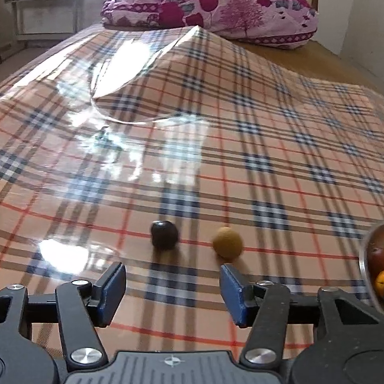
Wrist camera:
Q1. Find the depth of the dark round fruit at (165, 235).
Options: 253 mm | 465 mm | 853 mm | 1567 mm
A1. 253 mm

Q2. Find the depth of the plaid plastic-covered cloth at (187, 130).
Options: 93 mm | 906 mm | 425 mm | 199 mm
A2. 425 mm

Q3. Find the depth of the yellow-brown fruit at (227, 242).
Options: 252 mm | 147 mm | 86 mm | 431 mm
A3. 252 mm

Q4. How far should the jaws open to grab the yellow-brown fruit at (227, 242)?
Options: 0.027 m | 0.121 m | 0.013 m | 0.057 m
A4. 0.027 m

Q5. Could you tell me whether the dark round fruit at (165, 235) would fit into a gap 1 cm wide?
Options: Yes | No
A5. No

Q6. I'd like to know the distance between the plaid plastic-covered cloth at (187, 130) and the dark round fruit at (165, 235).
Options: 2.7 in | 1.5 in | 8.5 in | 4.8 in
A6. 8.5 in

